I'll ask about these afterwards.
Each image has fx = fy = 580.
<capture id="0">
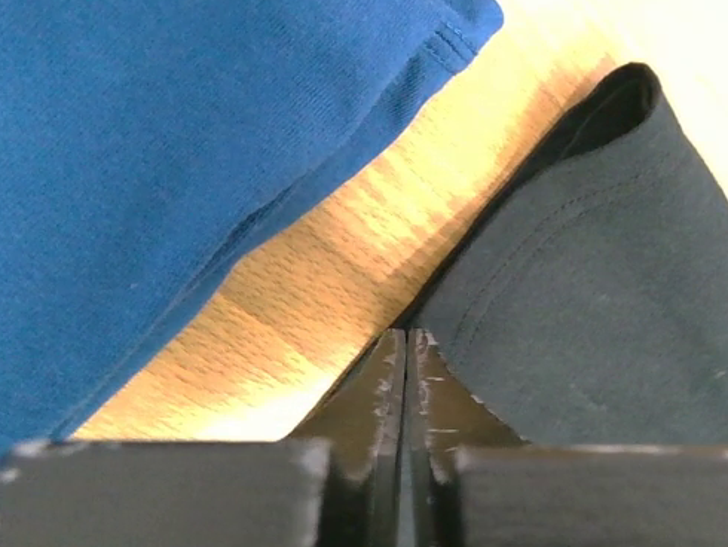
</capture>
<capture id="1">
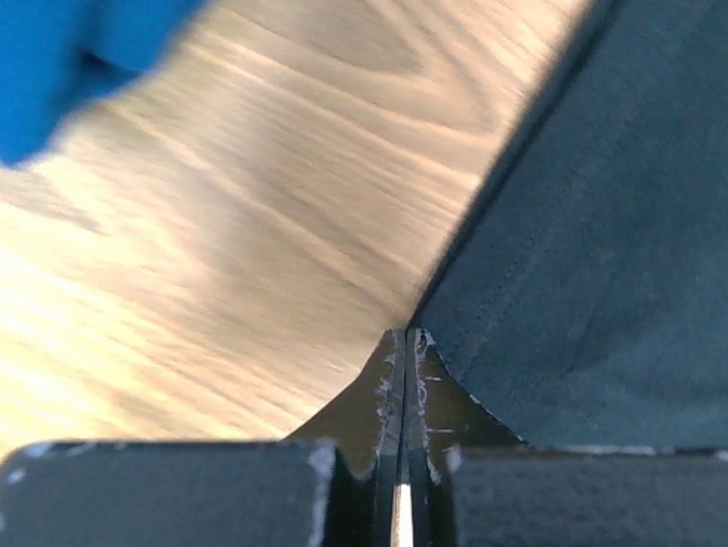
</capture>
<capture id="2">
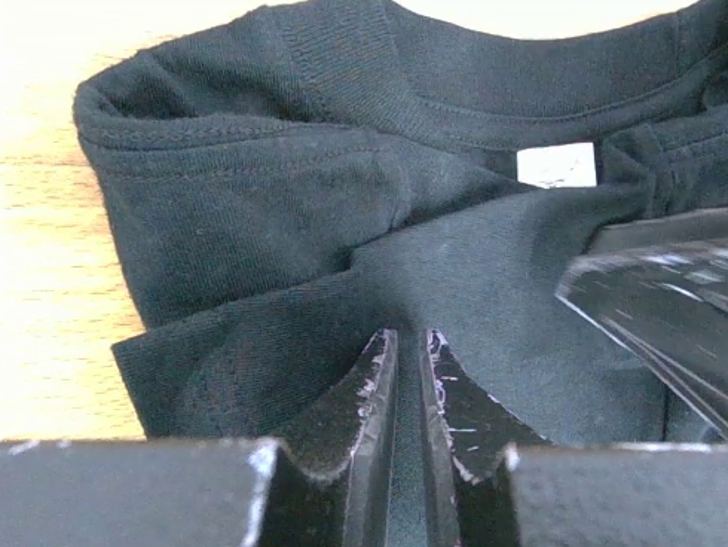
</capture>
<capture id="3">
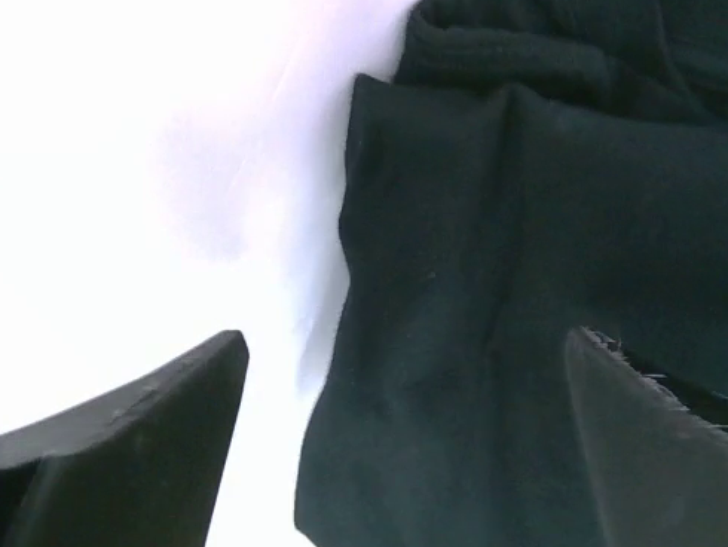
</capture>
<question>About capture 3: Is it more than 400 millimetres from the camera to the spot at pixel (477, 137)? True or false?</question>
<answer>False.</answer>
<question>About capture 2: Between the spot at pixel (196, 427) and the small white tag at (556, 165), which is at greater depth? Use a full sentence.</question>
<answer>Ranking the spot at pixel (196, 427) and the small white tag at (556, 165) by depth, the farther comes out as the small white tag at (556, 165).</answer>
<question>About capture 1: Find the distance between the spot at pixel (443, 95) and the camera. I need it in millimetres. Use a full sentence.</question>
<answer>The z-distance from the camera to the spot at pixel (443, 95) is 138 millimetres.</answer>
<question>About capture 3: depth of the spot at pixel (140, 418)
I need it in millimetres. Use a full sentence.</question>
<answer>Looking through the camera, the spot at pixel (140, 418) is about 95 millimetres away.</answer>
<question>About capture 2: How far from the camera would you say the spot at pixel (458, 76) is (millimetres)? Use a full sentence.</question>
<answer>The distance between the lens and the spot at pixel (458, 76) is 161 millimetres.</answer>
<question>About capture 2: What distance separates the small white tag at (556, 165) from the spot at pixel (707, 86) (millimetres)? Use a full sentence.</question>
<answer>The spot at pixel (707, 86) lies at a distance from the small white tag at (556, 165) of about 66 millimetres.</answer>
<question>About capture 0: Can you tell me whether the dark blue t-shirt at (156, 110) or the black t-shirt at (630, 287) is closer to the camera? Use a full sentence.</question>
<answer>Measured from the camera, the closer of the dark blue t-shirt at (156, 110) and the black t-shirt at (630, 287) is the dark blue t-shirt.</answer>
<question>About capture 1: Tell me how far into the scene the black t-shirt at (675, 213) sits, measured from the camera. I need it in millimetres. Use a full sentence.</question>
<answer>In camera coordinates, the black t-shirt at (675, 213) has a depth of 144 millimetres.</answer>
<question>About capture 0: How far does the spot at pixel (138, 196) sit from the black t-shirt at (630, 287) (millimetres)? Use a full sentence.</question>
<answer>The straight-line distance between the black t-shirt at (630, 287) and the spot at pixel (138, 196) is 151 millimetres.</answer>
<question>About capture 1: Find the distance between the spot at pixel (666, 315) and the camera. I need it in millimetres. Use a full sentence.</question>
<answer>The spot at pixel (666, 315) sits 150 millimetres from the camera.</answer>
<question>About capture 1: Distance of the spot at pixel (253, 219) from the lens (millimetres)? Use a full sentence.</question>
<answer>The spot at pixel (253, 219) appears at a camera distance of 148 millimetres.</answer>
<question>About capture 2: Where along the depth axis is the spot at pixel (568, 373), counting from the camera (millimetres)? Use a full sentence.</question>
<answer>The spot at pixel (568, 373) sits 179 millimetres from the camera.</answer>
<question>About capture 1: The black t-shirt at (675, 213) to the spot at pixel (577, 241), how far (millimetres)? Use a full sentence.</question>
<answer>The distance from the black t-shirt at (675, 213) to the spot at pixel (577, 241) is 27 millimetres.</answer>
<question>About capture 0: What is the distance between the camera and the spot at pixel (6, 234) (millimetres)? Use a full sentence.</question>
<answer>Measured from the camera, the spot at pixel (6, 234) is 94 millimetres away.</answer>
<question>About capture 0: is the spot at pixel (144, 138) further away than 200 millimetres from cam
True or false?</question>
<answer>False.</answer>
